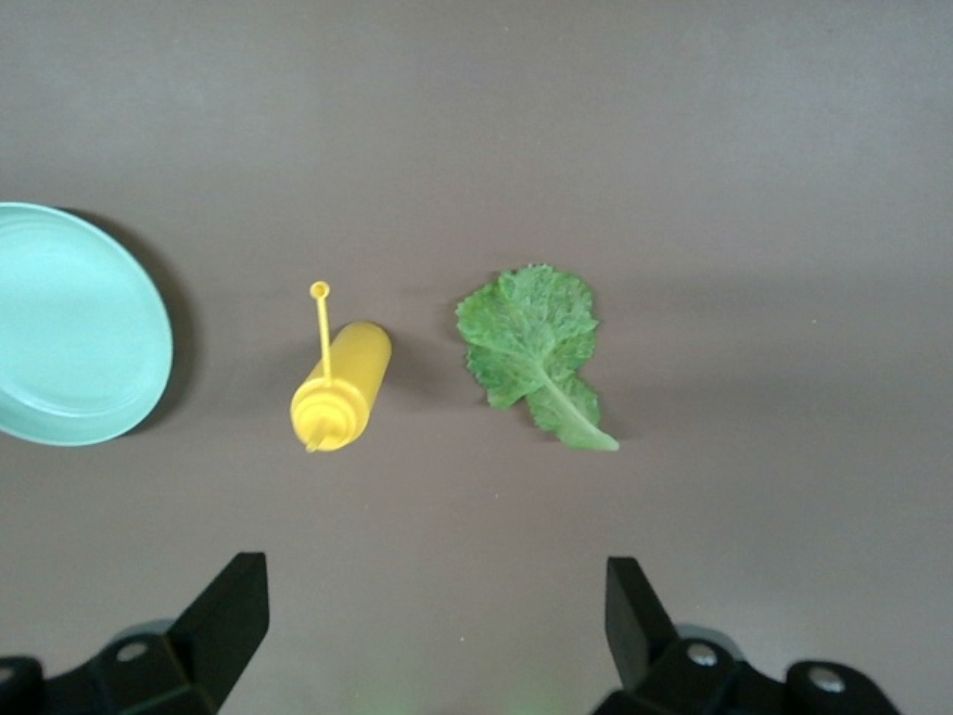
Compared with the jaws, the mint-green plate at 84,321 is off to the left.
Compared with the jaws, the yellow squeeze bottle at 332,402 is off to the left.
Compared with the jaws, the green lettuce leaf at 527,323 is off to the right.
